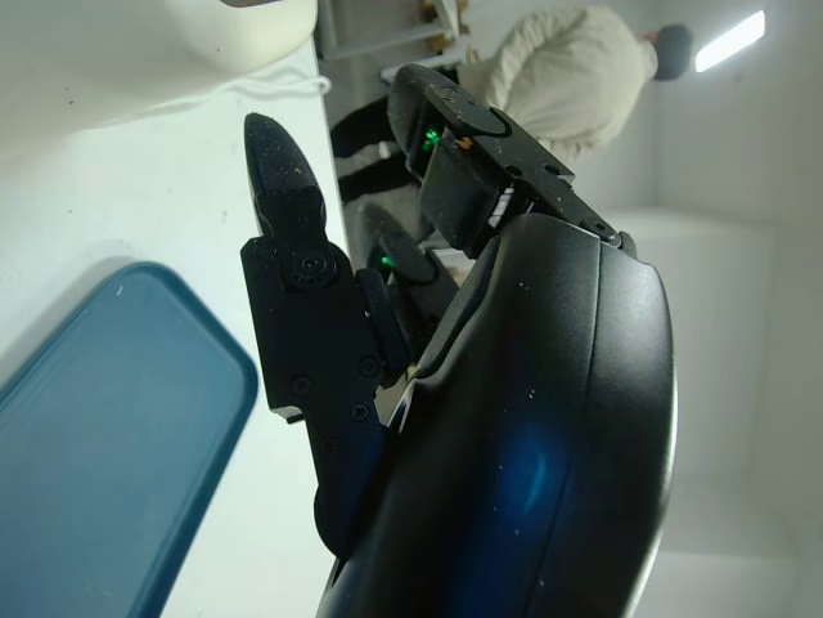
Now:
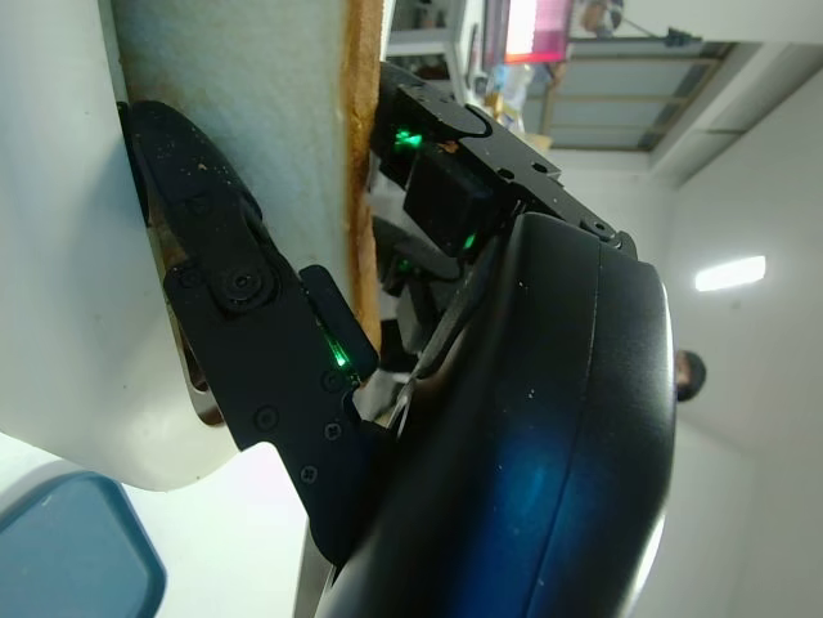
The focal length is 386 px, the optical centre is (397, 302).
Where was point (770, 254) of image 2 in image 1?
[768, 8]
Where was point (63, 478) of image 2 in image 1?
[130, 268]
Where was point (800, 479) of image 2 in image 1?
[813, 237]
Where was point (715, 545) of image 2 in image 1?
[734, 317]
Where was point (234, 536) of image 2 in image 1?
hidden
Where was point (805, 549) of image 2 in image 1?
out of view
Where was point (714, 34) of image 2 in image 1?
out of view
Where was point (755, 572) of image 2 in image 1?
[774, 332]
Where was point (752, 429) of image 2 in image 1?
[763, 201]
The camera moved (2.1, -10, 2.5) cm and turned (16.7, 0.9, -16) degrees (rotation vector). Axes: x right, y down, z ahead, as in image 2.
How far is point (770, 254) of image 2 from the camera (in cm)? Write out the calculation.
Match in image 1: (768, 8)
Lens distortion: too large to triangulate
Depth by eye ≈ 315.0 cm
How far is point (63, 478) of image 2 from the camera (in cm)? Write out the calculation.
Match in image 1: (130, 268)
Lens distortion: small
Corrected for the turn = (130, 268) rotated by (-16.7, -0.9, 16) degrees = (128, 306)
Shift in y = 306 - 478 = -172 px
Pixels from centre = 306 - 302 = 4 px
Depth = (focal length * move down - pixels from centre * move ahead) / shift = (386 * (-10) - 4 * 2.5) / (-172) = (-3860 - 10) / (-172) = -3870 / (-172) = 22.5 cm
